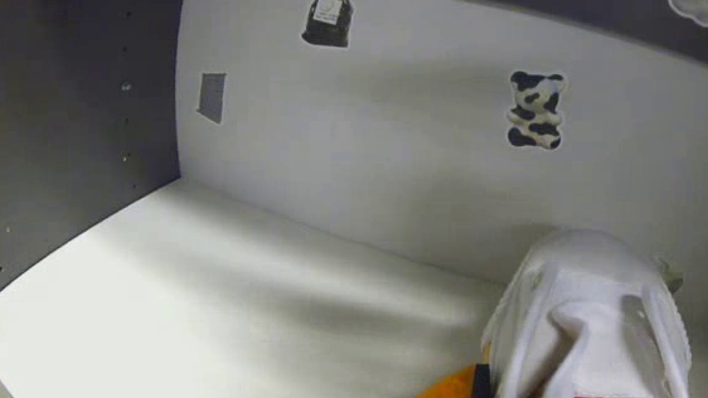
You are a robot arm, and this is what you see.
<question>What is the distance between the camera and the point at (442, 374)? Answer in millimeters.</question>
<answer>The camera is separated from the point at (442, 374) by 208 millimeters.</answer>
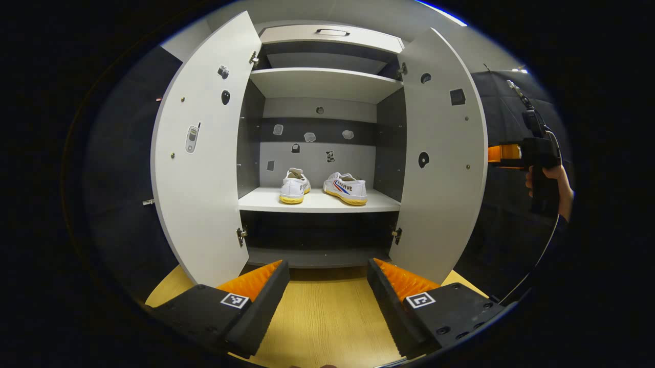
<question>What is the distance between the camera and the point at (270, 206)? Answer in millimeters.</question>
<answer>The camera is separated from the point at (270, 206) by 391 millimeters.</answer>
